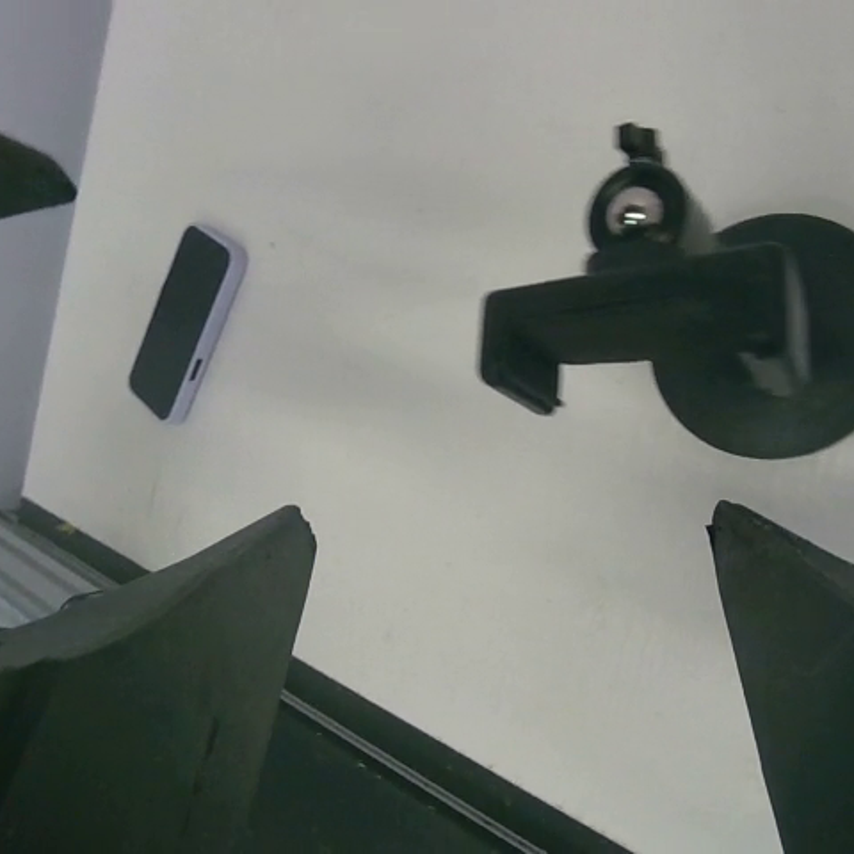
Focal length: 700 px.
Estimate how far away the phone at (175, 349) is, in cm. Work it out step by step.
Actual size ≈ 15.0 cm
Edges: (151, 412), (221, 235)
Size in the image = √((221 - 151)² + (412 - 235)²) = 190 px
Depth = focal length · actual size / size in the image = 700 · 15.0 / 190 = 55.3 cm
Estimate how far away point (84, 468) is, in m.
0.616
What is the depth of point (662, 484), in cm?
34.4
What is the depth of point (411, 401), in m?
0.429
